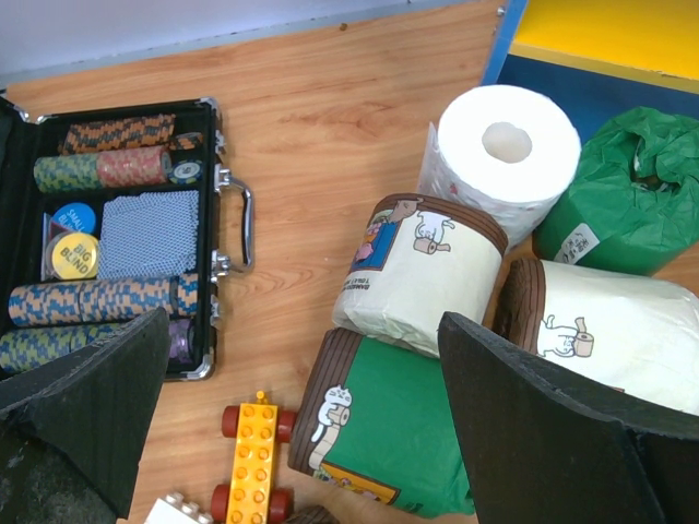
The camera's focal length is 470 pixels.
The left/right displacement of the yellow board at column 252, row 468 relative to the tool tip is 1.7 in to the left.
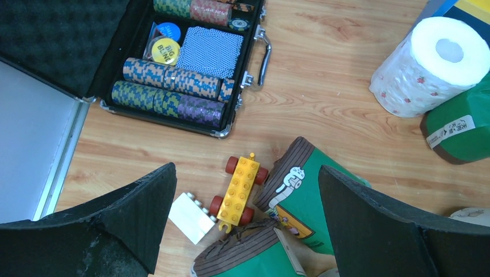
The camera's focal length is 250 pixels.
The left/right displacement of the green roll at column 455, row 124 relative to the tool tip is 11.3 in to the right.
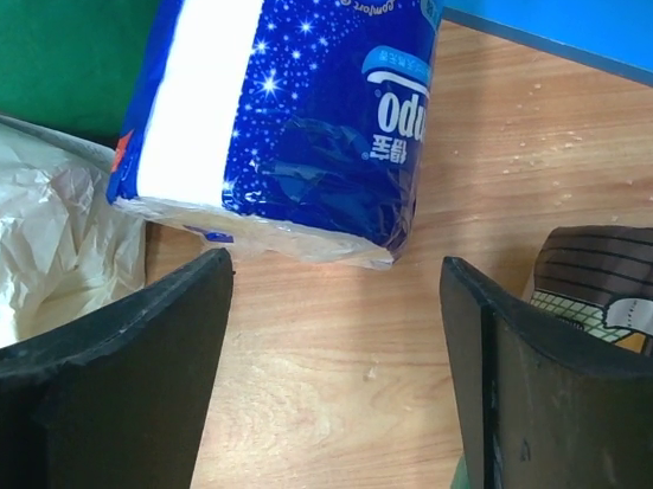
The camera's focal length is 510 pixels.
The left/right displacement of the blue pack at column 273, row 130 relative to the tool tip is 0.7 in to the left.
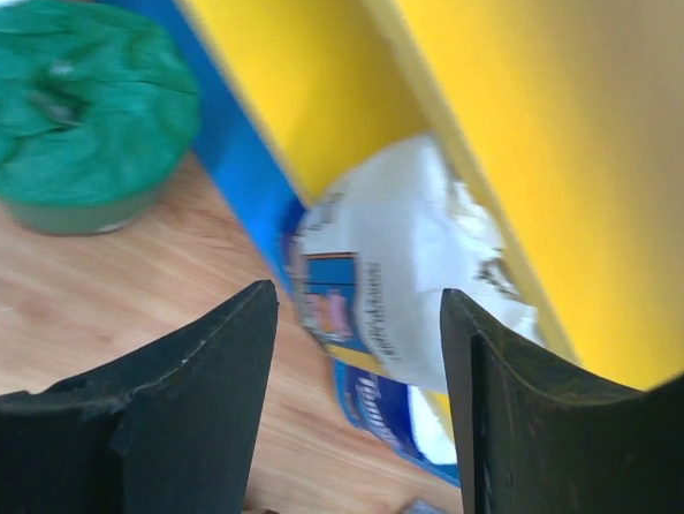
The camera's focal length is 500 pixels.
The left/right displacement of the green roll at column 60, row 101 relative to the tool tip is 5.9 in to the left.
